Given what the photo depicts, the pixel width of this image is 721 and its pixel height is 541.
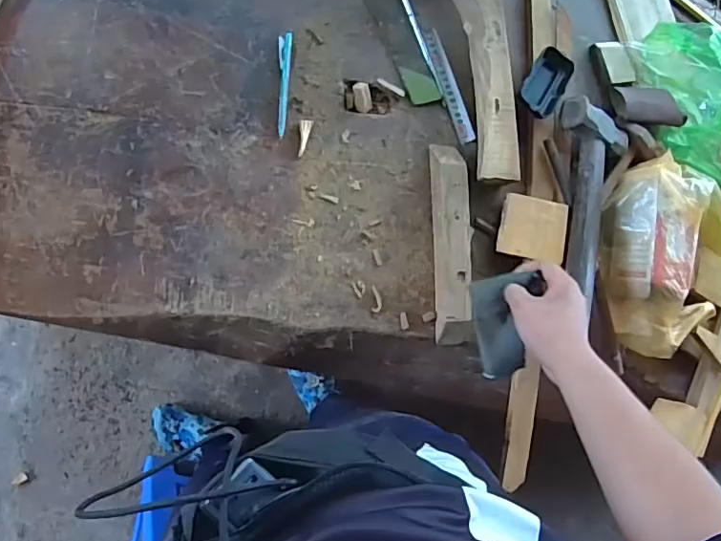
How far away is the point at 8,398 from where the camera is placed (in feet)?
3.974

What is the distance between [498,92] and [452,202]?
6.28 inches

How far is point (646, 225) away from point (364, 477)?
0.537m

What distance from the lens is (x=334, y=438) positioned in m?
0.468

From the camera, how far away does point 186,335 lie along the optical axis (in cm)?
66.4

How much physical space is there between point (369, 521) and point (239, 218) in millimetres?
406

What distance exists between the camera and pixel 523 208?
2.396ft

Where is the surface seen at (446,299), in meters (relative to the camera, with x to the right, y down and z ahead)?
(0.103, 0.033, 0.703)

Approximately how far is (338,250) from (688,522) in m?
0.475

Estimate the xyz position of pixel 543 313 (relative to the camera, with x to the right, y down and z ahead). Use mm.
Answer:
(175, 36, 546)

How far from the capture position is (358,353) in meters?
0.736

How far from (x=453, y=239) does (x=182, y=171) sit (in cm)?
32.6

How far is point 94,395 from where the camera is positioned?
50.05 inches

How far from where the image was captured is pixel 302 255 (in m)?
0.679

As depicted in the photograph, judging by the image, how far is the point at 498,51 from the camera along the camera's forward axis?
71.2 centimetres

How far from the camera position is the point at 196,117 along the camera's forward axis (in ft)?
2.137

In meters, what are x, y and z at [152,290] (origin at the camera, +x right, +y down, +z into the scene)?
(-0.230, 0.016, 0.627)

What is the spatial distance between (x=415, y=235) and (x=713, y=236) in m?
0.501
